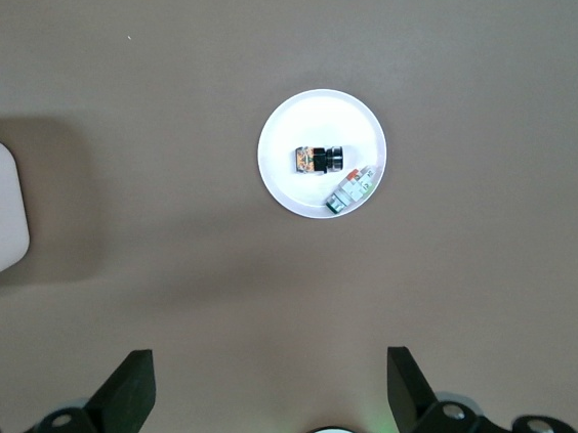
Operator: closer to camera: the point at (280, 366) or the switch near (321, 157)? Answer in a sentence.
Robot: The switch near (321, 157) is closer.
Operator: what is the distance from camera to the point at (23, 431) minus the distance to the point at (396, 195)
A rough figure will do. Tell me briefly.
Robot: 10 centimeters farther.
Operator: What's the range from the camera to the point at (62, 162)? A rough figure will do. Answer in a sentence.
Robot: That's 59 centimeters.
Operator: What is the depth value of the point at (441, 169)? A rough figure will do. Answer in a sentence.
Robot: The camera is 58 centimeters from the point at (441, 169).
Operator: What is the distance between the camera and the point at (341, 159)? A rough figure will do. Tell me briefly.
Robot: 56 centimeters, roughly.
